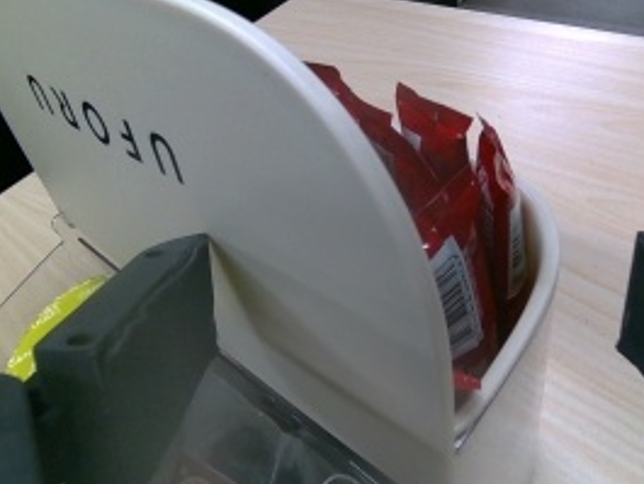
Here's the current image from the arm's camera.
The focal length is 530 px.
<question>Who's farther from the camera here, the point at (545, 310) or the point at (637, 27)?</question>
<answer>the point at (637, 27)</answer>
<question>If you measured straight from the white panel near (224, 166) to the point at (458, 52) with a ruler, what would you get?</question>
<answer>about 39.5 cm</answer>
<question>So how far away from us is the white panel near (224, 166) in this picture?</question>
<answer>about 9.0 cm</answer>
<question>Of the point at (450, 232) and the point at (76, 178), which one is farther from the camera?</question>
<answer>the point at (76, 178)</answer>
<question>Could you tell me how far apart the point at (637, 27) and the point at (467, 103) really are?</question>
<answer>about 135.7 cm</answer>
